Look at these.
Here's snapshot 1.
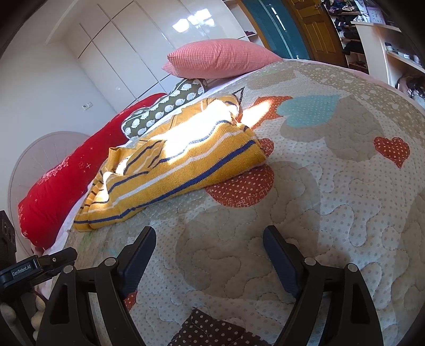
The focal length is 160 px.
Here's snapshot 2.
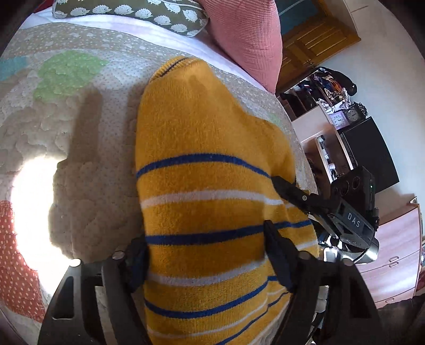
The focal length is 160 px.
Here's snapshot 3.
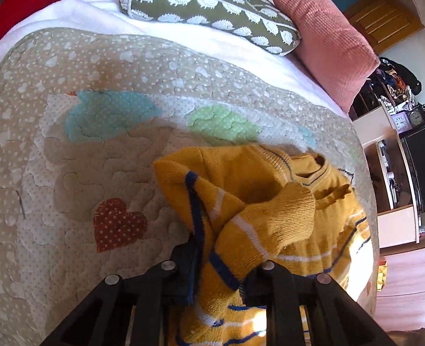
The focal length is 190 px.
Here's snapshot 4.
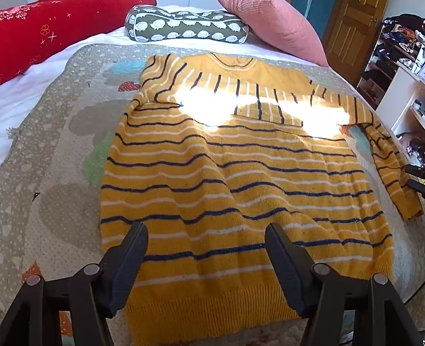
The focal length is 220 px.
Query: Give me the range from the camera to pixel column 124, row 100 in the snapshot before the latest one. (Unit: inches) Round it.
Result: 6
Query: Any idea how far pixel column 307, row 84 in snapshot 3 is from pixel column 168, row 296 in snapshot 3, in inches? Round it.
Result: 20
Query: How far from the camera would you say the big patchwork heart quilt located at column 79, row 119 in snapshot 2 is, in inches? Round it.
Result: 4
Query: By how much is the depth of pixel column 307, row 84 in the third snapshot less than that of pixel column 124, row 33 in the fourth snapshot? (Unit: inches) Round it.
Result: 8
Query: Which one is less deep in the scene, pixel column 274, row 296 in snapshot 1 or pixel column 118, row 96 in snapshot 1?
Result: pixel column 274, row 296 in snapshot 1
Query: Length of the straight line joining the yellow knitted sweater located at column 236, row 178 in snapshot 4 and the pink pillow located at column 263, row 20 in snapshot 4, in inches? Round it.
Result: 21
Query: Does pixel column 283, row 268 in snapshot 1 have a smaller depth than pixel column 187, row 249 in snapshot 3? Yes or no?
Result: Yes.
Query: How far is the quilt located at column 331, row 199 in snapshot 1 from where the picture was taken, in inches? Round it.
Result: 4
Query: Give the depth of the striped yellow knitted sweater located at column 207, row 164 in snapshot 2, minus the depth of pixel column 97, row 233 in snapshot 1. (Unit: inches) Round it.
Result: -7
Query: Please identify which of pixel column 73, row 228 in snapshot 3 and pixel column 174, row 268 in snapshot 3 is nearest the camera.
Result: pixel column 174, row 268 in snapshot 3
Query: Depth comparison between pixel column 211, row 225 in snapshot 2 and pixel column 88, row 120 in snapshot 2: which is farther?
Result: pixel column 88, row 120 in snapshot 2
